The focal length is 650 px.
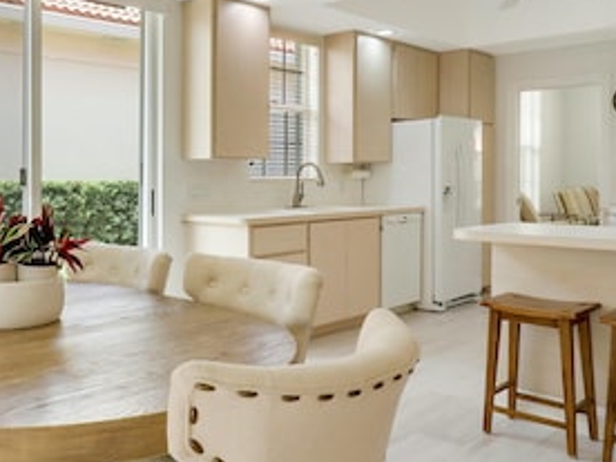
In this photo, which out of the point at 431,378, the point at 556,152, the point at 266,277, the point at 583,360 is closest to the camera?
the point at 266,277

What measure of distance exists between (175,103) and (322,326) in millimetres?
1918

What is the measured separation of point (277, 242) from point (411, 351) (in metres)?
3.30

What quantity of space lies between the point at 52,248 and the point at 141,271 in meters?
0.72

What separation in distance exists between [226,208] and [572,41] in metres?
3.70

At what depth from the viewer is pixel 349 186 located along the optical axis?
612 cm

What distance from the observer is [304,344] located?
1.87 meters

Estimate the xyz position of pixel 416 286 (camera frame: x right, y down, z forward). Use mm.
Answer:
(874, 461, 5884)

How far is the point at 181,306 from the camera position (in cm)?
195

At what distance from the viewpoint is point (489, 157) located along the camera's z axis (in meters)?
6.93

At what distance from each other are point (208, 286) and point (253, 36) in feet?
9.14

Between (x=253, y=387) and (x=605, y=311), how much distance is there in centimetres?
267

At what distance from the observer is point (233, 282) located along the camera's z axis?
2.12 meters

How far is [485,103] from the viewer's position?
679cm

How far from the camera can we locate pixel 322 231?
4760 mm

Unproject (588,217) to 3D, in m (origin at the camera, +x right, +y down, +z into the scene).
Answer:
(3.22, -0.19, 8.48)

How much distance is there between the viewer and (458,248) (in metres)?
6.07

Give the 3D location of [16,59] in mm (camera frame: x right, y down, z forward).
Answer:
(-1647, -974, 3409)

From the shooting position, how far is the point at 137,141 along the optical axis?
419 cm

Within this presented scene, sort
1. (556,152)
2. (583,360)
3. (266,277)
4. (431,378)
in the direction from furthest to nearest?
1. (556,152)
2. (431,378)
3. (583,360)
4. (266,277)

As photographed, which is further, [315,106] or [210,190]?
[315,106]

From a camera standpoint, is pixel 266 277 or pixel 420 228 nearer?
pixel 266 277
